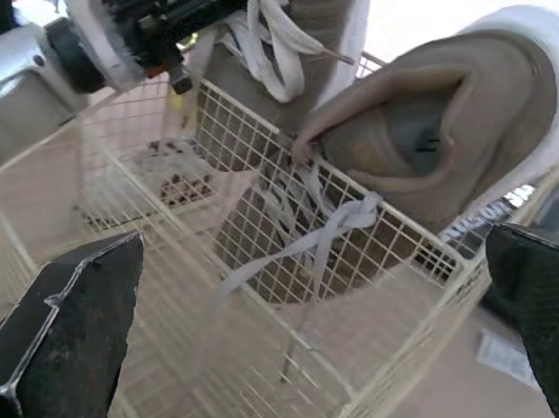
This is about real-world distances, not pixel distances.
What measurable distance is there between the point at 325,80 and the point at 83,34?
13.3 cm

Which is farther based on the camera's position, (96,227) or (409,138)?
(96,227)

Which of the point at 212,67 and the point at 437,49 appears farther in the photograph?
the point at 212,67

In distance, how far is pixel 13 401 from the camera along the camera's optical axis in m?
0.056

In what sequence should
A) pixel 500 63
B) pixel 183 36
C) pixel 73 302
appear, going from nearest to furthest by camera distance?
pixel 73 302
pixel 500 63
pixel 183 36

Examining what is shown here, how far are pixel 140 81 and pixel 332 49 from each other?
4.46 inches

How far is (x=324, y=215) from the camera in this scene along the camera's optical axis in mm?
263

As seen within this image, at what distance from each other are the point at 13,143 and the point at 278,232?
163 millimetres

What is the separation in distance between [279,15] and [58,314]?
0.713 feet

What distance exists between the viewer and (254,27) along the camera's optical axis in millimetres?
260

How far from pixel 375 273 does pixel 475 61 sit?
132 mm

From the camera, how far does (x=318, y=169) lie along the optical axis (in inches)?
10.07

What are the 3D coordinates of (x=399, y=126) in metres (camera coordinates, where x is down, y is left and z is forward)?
(-0.042, -0.061, 0.241)

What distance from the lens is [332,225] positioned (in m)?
0.248

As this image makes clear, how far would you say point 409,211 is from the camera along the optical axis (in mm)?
237

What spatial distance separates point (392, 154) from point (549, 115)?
0.237ft

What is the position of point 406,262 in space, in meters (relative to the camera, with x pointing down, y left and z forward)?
(0.029, -0.070, 0.261)

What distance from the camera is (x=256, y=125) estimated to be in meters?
0.287

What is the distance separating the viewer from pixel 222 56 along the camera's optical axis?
283 millimetres

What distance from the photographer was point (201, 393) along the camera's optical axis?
33.4cm

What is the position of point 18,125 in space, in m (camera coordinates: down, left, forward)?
(-0.047, 0.146, 0.262)

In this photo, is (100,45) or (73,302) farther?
(100,45)

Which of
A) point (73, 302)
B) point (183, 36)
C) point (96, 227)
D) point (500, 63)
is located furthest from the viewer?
point (96, 227)
